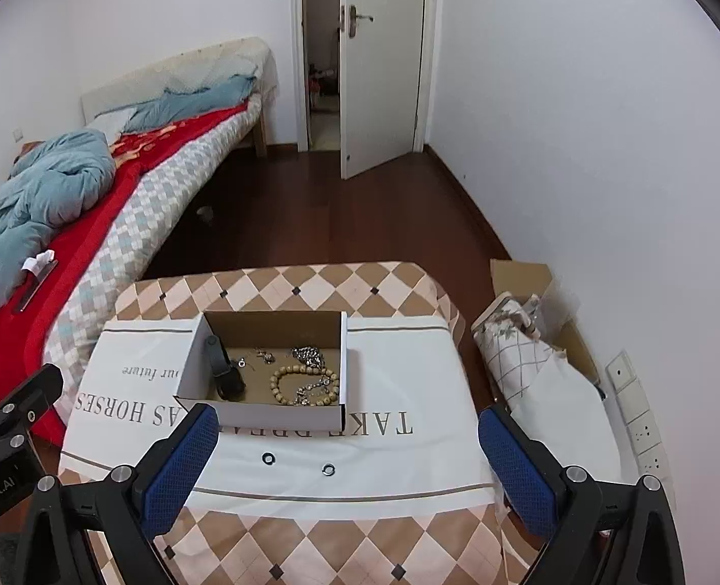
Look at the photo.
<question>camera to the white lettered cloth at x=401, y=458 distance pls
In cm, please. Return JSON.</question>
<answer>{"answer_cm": 30.7}</answer>
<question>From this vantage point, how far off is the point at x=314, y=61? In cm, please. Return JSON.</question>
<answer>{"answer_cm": 367.3}</answer>
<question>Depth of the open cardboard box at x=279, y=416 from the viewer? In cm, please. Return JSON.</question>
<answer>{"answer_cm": 29.4}</answer>
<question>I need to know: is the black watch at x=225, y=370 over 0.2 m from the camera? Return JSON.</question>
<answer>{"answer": true}</answer>
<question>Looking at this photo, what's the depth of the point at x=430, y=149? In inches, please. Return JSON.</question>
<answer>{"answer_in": 83.2}</answer>
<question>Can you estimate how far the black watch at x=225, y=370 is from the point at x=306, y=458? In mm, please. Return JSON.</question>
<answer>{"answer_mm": 135}</answer>
